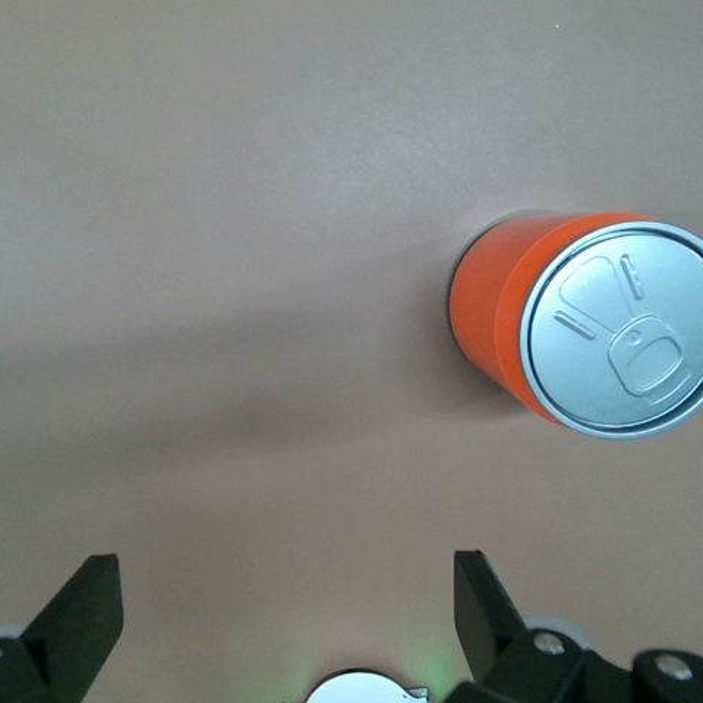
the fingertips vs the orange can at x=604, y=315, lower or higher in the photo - Lower.
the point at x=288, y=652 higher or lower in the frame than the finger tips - Lower.
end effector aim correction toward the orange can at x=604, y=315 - Right by 0.217 metres / up by 0.058 metres.
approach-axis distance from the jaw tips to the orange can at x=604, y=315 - 0.256 metres.
